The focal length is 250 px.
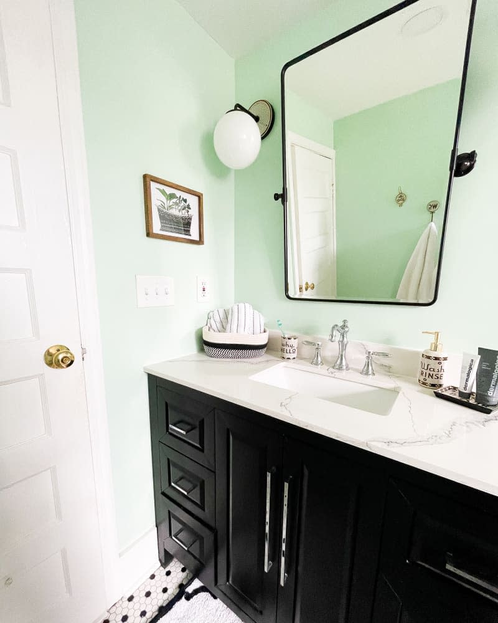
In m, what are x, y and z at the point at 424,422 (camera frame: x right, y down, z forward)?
(0.44, 0.28, 0.64)

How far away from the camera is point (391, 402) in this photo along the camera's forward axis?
2.79ft

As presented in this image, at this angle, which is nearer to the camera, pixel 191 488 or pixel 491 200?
pixel 491 200

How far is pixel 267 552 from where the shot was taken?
29.8 inches

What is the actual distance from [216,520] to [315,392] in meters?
0.58

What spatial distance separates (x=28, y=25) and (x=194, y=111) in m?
0.57

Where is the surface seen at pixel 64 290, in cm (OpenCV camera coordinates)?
(-57, -7, 78)

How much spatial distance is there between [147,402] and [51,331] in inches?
18.4

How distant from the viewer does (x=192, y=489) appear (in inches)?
37.4

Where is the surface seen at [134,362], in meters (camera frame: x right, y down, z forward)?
(-0.45, 0.20, 0.99)

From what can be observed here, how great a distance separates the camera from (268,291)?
130 cm

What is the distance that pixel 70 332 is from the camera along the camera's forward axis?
2.64 ft

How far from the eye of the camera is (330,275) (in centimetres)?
111

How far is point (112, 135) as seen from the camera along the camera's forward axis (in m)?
0.86

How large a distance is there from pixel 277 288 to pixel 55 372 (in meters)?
0.94

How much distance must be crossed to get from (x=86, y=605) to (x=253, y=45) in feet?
7.81

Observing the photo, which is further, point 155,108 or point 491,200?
point 155,108

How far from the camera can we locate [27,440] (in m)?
0.75

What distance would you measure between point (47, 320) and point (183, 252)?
0.57 metres

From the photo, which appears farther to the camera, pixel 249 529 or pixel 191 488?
pixel 191 488

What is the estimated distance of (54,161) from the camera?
0.73m
